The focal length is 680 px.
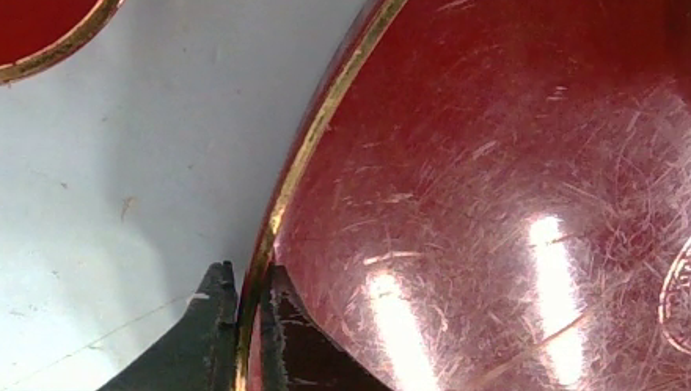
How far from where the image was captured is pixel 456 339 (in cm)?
17.9

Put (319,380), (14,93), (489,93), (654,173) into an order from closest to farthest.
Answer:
(319,380) < (14,93) < (489,93) < (654,173)

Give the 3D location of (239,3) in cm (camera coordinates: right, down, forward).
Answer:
(-1.9, -3.4, 12.0)

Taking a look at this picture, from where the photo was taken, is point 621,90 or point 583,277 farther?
point 583,277

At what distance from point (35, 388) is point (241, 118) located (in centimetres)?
8.5

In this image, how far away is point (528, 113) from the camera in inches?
5.87

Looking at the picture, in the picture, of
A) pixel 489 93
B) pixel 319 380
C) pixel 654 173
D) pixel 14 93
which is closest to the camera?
pixel 319 380

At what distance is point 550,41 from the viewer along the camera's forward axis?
0.464 ft

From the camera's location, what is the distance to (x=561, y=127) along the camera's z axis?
154 mm

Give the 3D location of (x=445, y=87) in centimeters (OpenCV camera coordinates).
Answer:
(2.0, -2.2, 14.0)

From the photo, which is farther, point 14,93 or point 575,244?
point 575,244

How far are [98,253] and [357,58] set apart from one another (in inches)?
2.66

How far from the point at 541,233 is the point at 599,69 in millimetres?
41

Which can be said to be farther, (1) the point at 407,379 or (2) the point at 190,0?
(1) the point at 407,379

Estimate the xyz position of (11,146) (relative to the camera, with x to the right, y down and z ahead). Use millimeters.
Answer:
(-63, -9, 121)

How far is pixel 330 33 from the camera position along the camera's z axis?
127 mm

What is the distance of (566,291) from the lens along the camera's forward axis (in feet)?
0.59

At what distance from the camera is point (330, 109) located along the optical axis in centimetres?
13.3

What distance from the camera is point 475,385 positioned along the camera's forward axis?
19.0cm

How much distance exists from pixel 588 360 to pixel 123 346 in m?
0.13

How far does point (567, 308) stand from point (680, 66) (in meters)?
0.07

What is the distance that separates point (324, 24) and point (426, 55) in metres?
0.02

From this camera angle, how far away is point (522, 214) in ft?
0.54
